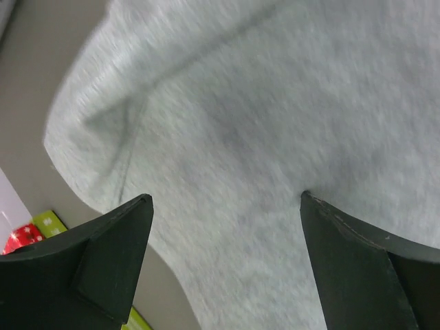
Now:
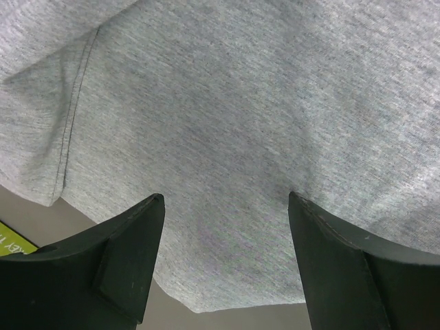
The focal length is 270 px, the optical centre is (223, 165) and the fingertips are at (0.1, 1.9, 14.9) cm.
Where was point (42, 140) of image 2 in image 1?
[106, 164]
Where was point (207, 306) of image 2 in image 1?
out of view
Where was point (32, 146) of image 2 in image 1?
[99, 168]
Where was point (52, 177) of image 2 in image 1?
[111, 193]
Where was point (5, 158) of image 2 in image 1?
[80, 175]
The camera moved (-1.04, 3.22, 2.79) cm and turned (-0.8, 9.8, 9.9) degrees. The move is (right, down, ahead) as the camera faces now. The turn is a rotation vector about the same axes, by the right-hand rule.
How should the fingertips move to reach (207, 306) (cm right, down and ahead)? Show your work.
Match in image 1: out of view, so can't triangulate
Depth ≈ 19.2 cm
Right of the camera = (x - centre x) * depth / focal length = (207 - 223) * 19.2 / 270 = -1.1 cm
Down from the camera = (y - centre y) * depth / focal length = (306 - 165) * 19.2 / 270 = 10.0 cm
From the fingertips = (right, down, depth) - fingertips = (-1.1, 10.0, 19.2) - (0.1, 1.9, 14.9) = (-1.2, 8.1, 4.3) cm
Between the fingers? no
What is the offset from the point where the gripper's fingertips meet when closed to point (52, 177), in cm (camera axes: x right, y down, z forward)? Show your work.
Match in image 1: (111, 193)
Lens distortion: small
Without the rotation = (111, 193) rotated by (0.8, -9.8, -9.9) degrees = (60, 216)
Shift in y = 216 - 177 = 39 px
Pixels from centre = 216 - 165 = 51 px
Depth = (focal length * move down - pixels from centre * move ahead) / shift = (270 * 3.22 - 51 * 2.79) / 39 = (869.4 - 142.29) / 39 = 727.11 / 39 = 18.6 cm
Right of the camera ≈ -12.0 cm
Down from the camera ≈ 0.9 cm
From the fingertips = (right, down, depth) - fingertips = (-12.0, 0.9, 18.6) - (0.1, 1.9, 14.9) = (-12.1, -1.0, 3.7) cm
Between the fingers? no
